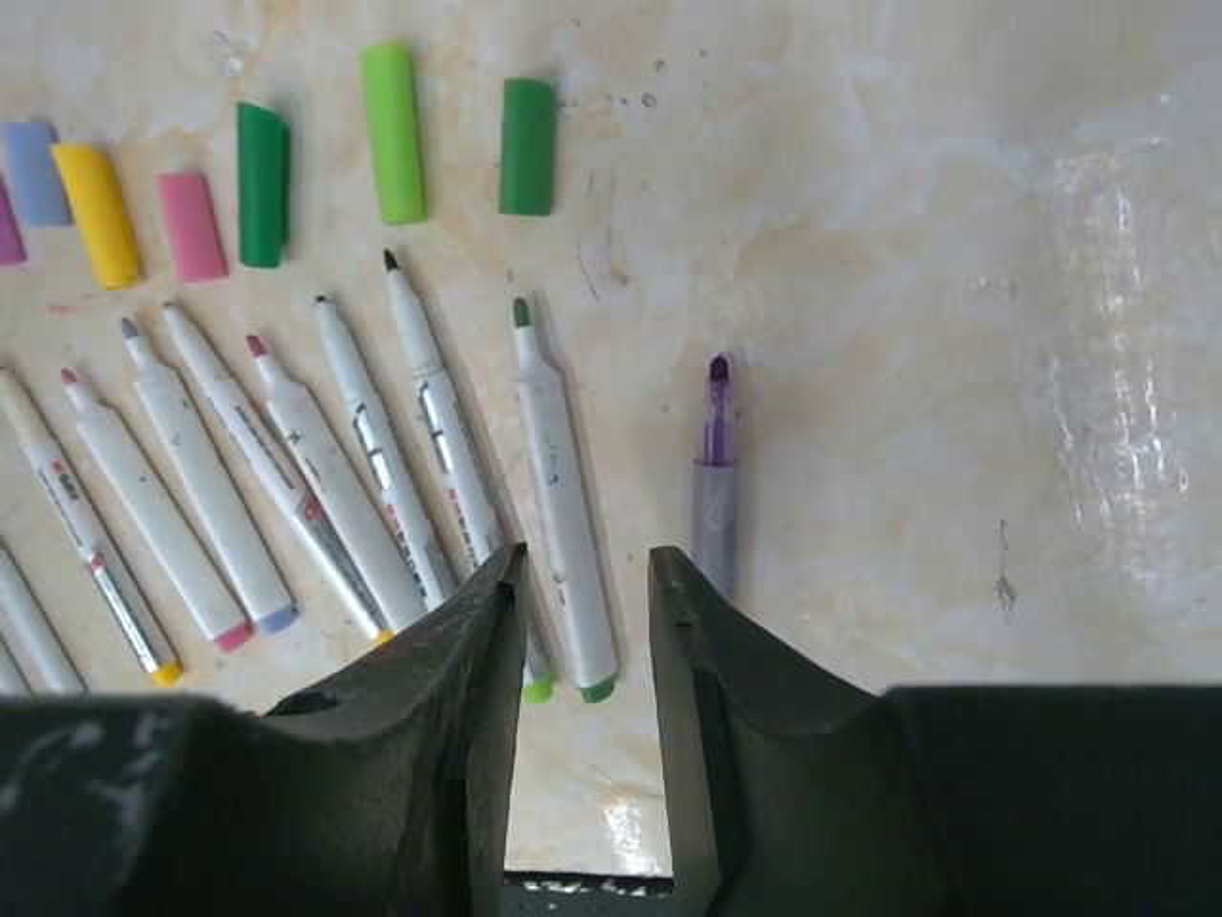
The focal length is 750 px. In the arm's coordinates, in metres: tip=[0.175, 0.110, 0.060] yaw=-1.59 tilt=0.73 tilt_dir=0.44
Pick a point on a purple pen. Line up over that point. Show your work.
Purple pen: at (715, 486)
Where the gripper would land: (667, 498)
Offset right in the image ≈ 0.013 m
Offset up in the image ≈ 0.005 m
Image right, in the arm's axes = (cos(yaw), sin(yaw)) = (cos(-1.59), sin(-1.59)) = (-0.019, -1.000)
Image up, in the arm's axes = (-sin(yaw), cos(yaw)) = (1.000, -0.019)
Move = offset right * image right + offset up * image up = 0.013 * (-0.019, -1.000) + 0.005 * (1.000, -0.019) = (0.005, -0.013) m
New position = tip + move = (0.175, 0.110) + (0.005, -0.013) = (0.180, 0.097) m
Distance to move = sqrt(0.005^2 + (-0.013)^2) = 0.014 m
Lined up to begin with (within 0.02 m)? 0.014 < 0.02, so yes
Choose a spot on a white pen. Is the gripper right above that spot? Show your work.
White pen: at (409, 524)
Where the gripper would land: (667, 498)
Offset right in the image ≈ -0.074 m
Offset up in the image ≈ -0.013 m
Image right, in the arm's axes = (cos(yaw), sin(yaw)) = (cos(-1.59), sin(-1.59)) = (-0.019, -1.000)
Image up, in the arm's axes = (-sin(yaw), cos(yaw)) = (1.000, -0.019)
Move = offset right * image right + offset up * image up = -0.074 * (-0.019, -1.000) + (-0.013) * (1.000, -0.019) = (-0.012, 0.074) m
New position = tip + move = (0.175, 0.110) + (-0.012, 0.074) = (0.163, 0.184) m
Distance to move = sqrt((-0.012)^2 + 0.074^2) = 0.075 m
Lined up (within 0.02 m)? 0.075 >= 0.02, so no
